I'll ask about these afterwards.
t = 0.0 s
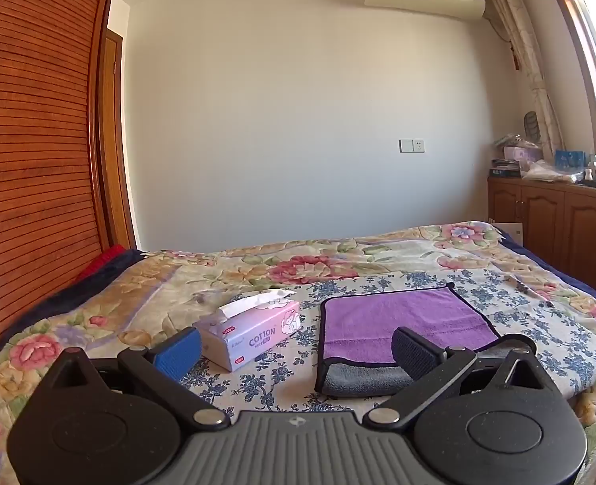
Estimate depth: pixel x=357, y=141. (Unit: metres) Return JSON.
{"value_m": 1.77}
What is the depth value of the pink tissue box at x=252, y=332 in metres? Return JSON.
{"value_m": 0.41}
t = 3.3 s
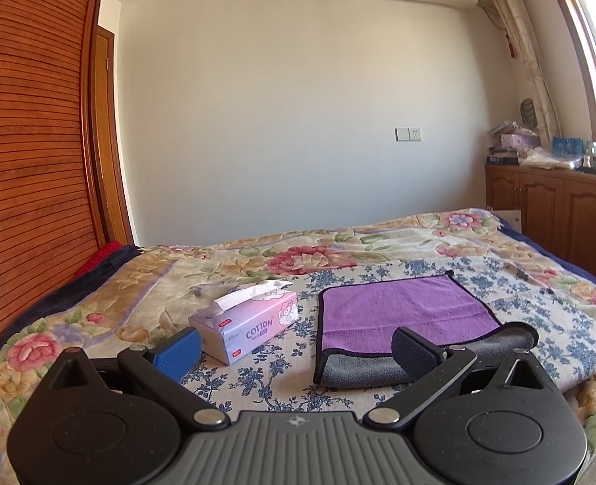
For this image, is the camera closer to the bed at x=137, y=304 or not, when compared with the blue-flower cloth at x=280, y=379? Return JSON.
{"value": false}
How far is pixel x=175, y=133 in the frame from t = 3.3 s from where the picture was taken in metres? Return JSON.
{"value_m": 1.75}
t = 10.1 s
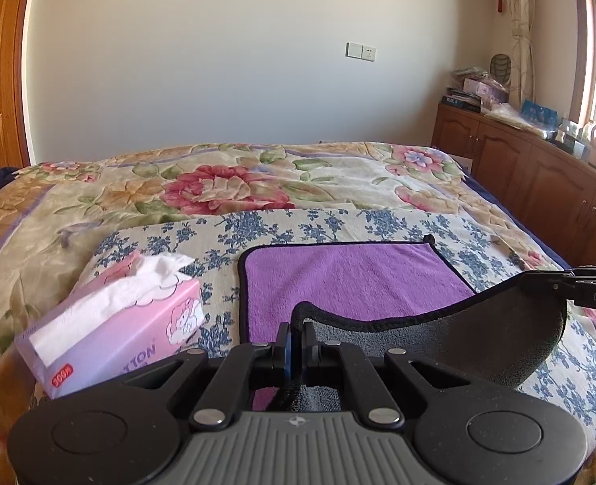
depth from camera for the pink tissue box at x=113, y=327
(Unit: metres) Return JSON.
{"value_m": 0.17}
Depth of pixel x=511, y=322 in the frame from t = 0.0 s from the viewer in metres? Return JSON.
{"value_m": 0.41}
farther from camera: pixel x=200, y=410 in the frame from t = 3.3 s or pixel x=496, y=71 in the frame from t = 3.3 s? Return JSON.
{"value": "pixel x=496, y=71 in the frame from t = 3.3 s"}
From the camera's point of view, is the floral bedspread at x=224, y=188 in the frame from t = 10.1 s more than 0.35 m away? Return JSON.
{"value": true}
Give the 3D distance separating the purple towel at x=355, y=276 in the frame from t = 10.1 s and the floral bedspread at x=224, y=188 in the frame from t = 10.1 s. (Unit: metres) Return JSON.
{"value_m": 0.38}
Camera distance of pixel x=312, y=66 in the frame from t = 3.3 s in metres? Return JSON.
{"value_m": 1.64}
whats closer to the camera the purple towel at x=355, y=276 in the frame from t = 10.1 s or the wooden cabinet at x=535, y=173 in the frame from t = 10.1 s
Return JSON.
{"value": "purple towel"}
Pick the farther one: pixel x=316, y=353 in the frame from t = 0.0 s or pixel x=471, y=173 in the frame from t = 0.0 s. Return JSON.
{"value": "pixel x=471, y=173 in the frame from t = 0.0 s"}
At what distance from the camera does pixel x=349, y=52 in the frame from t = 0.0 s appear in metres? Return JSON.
{"value_m": 1.63}
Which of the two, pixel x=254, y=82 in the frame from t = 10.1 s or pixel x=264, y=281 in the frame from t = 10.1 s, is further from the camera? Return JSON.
{"value": "pixel x=254, y=82 in the frame from t = 10.1 s"}
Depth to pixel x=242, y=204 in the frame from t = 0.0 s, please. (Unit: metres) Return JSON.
{"value_m": 1.88}
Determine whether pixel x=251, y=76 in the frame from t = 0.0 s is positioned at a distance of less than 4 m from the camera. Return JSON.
{"value": true}
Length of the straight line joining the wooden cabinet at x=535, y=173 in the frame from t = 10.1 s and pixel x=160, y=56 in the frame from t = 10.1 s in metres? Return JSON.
{"value_m": 1.89}
